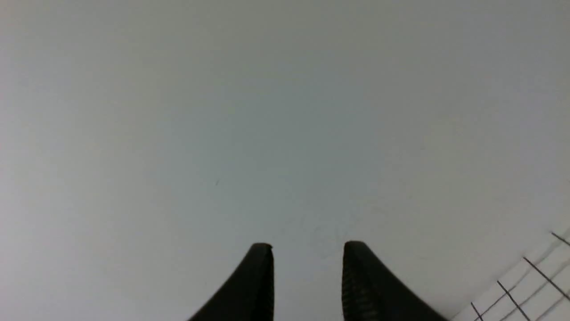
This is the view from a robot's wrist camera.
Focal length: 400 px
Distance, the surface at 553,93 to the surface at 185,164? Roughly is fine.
37 cm
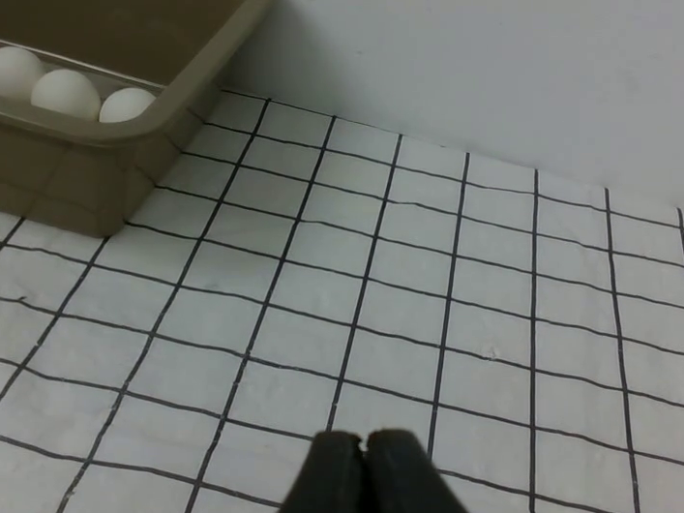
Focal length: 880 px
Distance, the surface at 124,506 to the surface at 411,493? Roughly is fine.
29 cm
